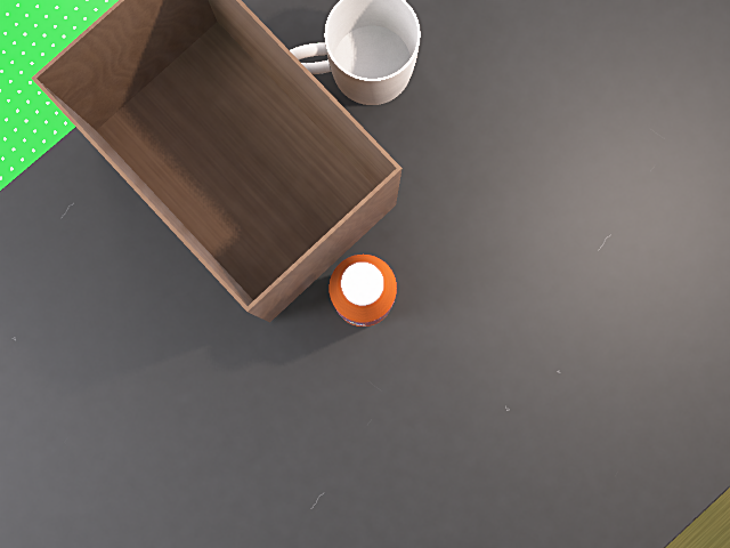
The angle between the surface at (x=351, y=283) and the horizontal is 0 degrees.
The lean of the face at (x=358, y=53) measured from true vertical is 90 degrees.
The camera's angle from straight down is 6 degrees.
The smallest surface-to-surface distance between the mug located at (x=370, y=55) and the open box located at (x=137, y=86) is 0.5 cm.
